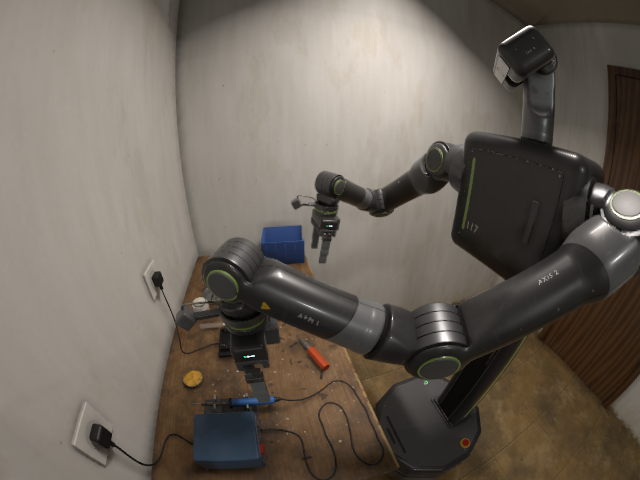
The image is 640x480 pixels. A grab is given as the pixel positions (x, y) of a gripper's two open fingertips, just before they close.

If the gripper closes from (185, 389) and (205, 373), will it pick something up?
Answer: Yes

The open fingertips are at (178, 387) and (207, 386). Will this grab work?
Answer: No

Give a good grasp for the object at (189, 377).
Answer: [[181, 385], [205, 371]]

